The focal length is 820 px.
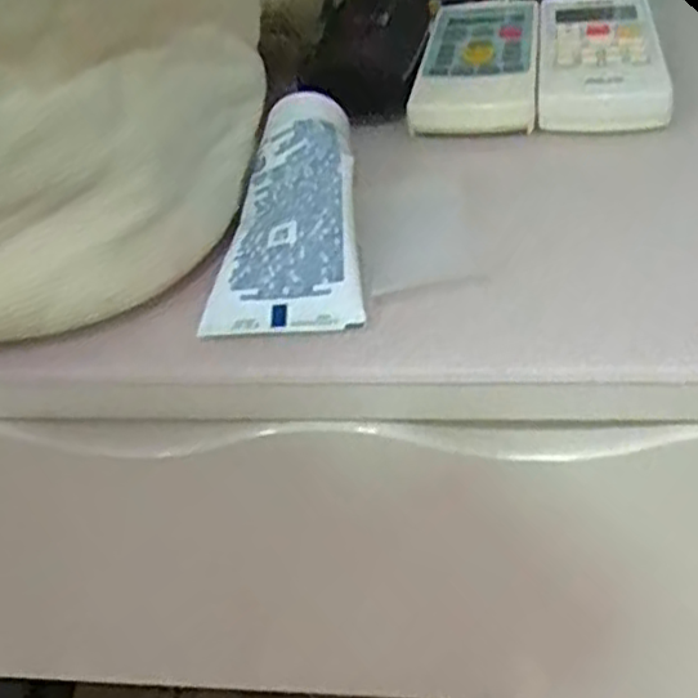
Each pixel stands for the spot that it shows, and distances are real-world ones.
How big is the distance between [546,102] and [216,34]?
0.460 feet

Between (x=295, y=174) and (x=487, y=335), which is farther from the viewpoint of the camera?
(x=295, y=174)

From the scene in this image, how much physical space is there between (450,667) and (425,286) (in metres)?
0.179

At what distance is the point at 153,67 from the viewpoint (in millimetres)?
272

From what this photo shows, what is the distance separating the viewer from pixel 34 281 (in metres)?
0.251

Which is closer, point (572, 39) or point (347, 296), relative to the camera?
point (347, 296)

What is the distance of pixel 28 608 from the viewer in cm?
36.6

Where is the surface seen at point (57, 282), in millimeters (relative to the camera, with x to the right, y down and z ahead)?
(-90, -20, 255)

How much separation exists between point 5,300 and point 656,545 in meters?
0.230

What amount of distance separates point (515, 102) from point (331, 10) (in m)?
0.124

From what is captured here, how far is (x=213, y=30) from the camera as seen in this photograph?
29.2cm

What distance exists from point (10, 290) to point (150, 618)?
17.3cm

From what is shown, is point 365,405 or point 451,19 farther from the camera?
point 451,19

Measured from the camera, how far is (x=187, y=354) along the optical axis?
261 mm

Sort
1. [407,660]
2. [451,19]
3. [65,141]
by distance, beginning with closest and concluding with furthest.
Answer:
[65,141]
[407,660]
[451,19]

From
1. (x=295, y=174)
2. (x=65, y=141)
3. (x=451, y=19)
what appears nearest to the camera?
(x=65, y=141)

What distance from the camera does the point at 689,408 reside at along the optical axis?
243mm

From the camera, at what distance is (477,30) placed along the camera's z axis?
408 mm

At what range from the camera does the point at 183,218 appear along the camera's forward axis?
0.932ft

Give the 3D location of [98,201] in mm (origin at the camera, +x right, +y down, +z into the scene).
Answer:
(-78, -46, 258)

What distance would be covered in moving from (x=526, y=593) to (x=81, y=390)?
7.36 inches

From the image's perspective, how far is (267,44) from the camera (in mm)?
357

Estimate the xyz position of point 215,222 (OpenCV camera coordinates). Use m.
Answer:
(-0.049, -0.046, 0.301)
